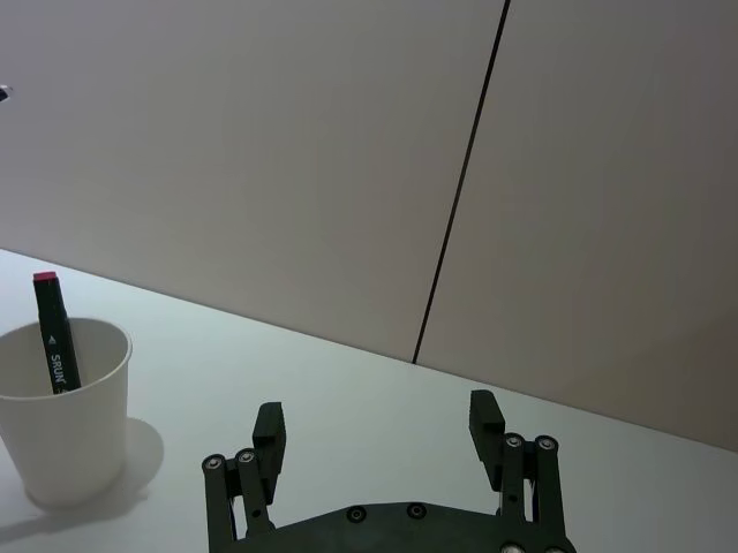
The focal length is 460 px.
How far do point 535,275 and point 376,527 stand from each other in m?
0.39

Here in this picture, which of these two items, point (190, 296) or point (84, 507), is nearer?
point (84, 507)

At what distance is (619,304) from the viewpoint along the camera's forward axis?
44.4 cm

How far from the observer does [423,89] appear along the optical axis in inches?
16.01

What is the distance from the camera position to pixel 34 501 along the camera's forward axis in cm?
32.6

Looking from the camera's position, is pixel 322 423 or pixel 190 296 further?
pixel 190 296

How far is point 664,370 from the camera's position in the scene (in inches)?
18.14

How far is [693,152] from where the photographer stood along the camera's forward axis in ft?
1.22

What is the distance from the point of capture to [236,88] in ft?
1.46

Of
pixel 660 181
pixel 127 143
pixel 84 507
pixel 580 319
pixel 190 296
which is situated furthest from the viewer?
pixel 190 296

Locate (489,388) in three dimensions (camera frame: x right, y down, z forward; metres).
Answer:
(0.140, 0.127, 0.516)

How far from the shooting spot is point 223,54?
0.43 m

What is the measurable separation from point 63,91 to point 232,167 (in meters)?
0.20

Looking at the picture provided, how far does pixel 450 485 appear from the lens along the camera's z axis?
1.291 ft

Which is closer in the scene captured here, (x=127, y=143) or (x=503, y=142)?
(x=503, y=142)

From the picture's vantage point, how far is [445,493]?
1.265ft

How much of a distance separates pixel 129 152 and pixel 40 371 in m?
0.27

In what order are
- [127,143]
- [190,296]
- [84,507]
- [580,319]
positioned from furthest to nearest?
[190,296] → [127,143] → [580,319] → [84,507]

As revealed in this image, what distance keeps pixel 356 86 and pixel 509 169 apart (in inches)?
6.31

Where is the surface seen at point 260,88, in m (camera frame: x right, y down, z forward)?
(-0.103, -0.184, 0.440)

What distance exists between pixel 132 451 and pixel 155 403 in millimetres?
54

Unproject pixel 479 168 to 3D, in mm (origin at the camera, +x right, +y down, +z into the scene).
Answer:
(106, -101, 424)

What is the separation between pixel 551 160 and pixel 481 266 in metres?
0.12
